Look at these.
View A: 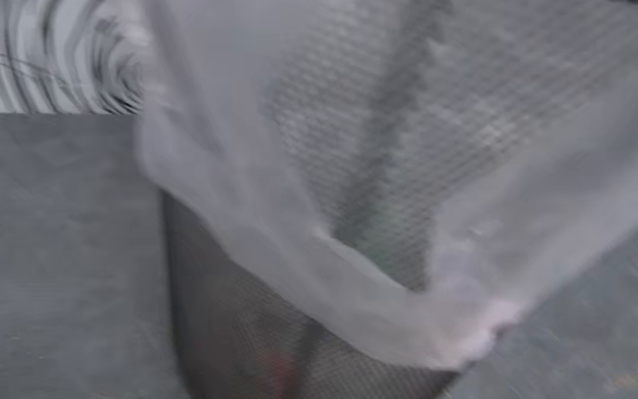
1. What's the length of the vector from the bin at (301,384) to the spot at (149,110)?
Approx. 13.8 centimetres
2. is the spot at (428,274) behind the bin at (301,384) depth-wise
No
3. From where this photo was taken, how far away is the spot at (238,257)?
Approx. 16.7 centimetres
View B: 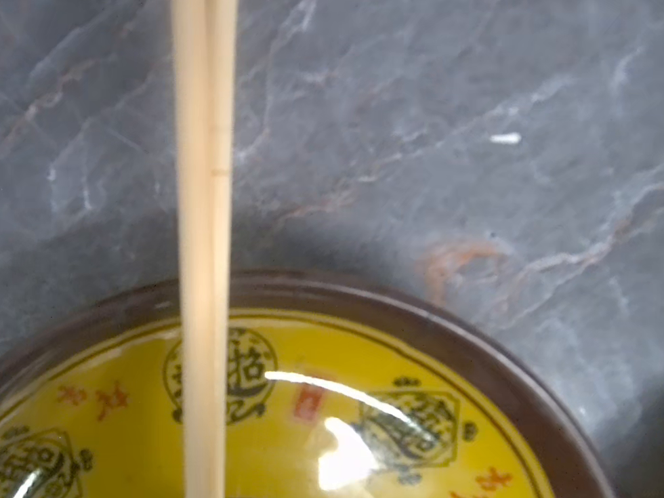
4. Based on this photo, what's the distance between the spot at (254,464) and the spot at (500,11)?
Approx. 9.5 centimetres
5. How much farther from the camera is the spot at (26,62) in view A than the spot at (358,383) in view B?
38.0 centimetres
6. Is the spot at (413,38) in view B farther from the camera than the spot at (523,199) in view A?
No
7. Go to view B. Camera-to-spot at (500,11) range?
Approx. 10.4 centimetres
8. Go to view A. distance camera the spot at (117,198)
Approx. 40.2 centimetres
